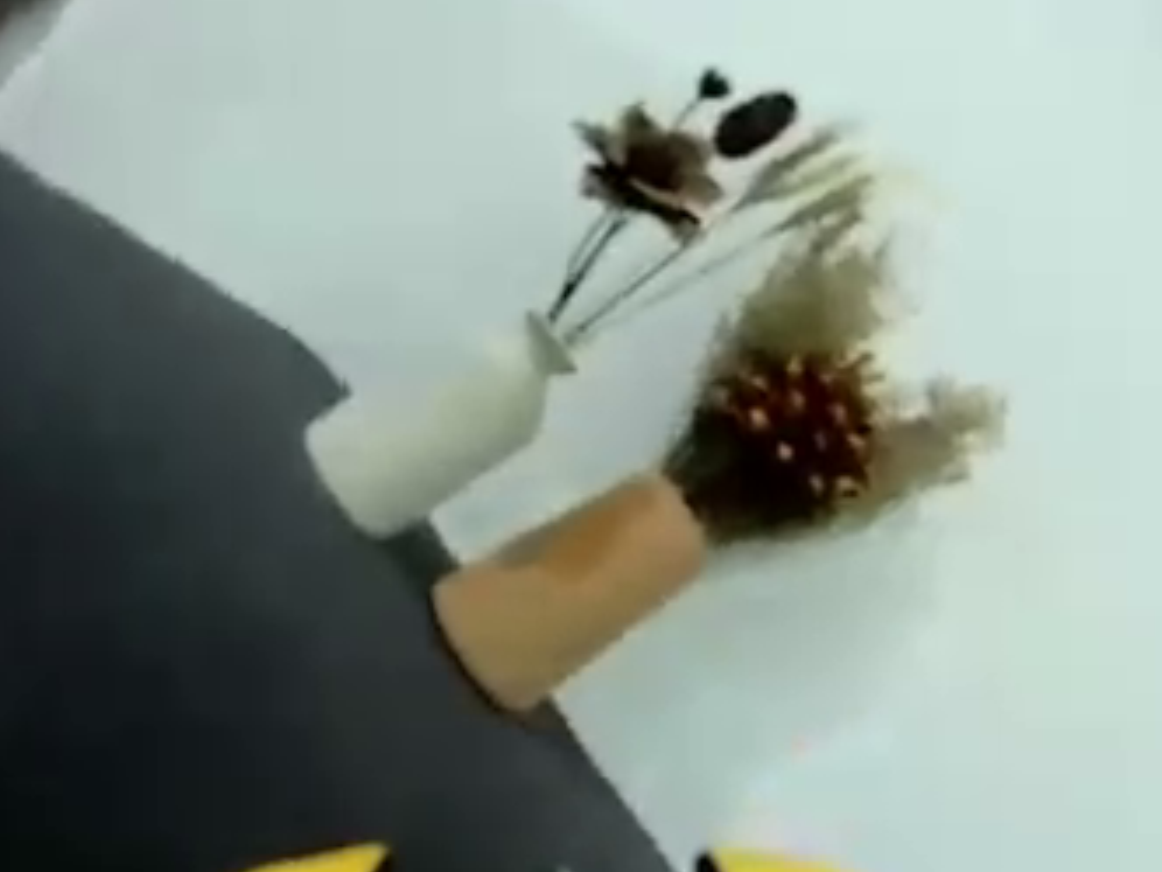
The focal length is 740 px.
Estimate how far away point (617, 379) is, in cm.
52.7
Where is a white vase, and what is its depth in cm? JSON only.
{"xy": [397, 453], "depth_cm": 36.0}
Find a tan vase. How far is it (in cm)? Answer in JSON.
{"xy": [530, 611], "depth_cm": 37.4}
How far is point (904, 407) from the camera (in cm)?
43.8
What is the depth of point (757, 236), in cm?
51.0
